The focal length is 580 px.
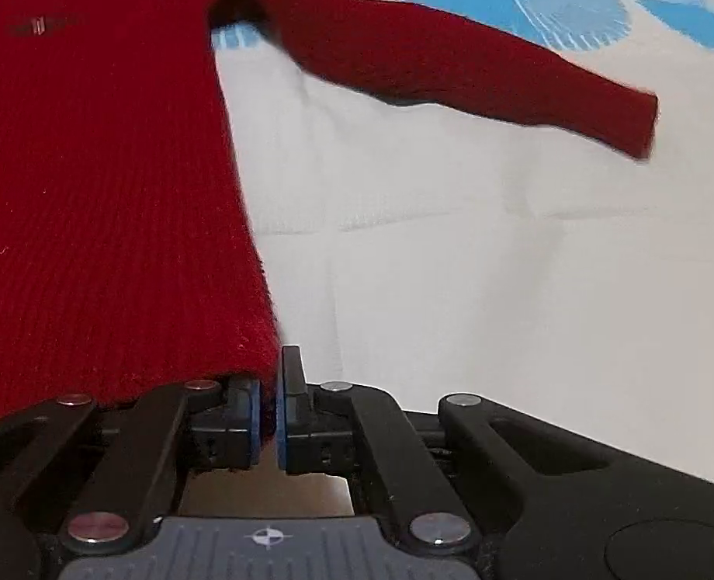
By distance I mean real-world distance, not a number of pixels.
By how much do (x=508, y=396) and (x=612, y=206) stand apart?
14.9cm

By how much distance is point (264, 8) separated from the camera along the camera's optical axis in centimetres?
41.7

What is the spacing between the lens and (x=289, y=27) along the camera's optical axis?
0.370 meters

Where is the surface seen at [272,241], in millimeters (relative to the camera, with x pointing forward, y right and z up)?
(281, -41, 24)

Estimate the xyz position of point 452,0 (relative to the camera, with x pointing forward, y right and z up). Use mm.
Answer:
(481, 95, 260)

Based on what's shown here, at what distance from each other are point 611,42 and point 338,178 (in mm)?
325

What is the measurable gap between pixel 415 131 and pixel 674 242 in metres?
0.172

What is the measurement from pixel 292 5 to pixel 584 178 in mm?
225

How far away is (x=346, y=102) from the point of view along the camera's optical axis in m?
0.359

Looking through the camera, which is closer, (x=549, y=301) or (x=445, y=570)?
(x=445, y=570)

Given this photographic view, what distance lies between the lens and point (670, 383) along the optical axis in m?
0.245

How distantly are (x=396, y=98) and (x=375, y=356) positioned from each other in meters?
0.196

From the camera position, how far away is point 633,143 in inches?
13.54

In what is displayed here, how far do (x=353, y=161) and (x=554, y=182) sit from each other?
0.120 meters

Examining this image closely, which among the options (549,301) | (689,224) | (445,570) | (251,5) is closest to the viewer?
(445,570)

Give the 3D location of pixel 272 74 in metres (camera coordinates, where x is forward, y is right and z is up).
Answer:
(0.377, -0.056, 0.148)

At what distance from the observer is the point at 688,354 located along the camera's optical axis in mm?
256

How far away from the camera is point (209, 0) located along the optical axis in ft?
1.317

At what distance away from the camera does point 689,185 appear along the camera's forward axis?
0.338 m

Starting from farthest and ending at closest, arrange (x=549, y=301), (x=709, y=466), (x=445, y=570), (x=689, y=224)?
(x=689, y=224) > (x=549, y=301) > (x=709, y=466) > (x=445, y=570)

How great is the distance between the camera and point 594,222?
307 mm

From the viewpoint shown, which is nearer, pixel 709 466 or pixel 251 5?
pixel 709 466

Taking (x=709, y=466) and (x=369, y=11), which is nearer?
(x=709, y=466)
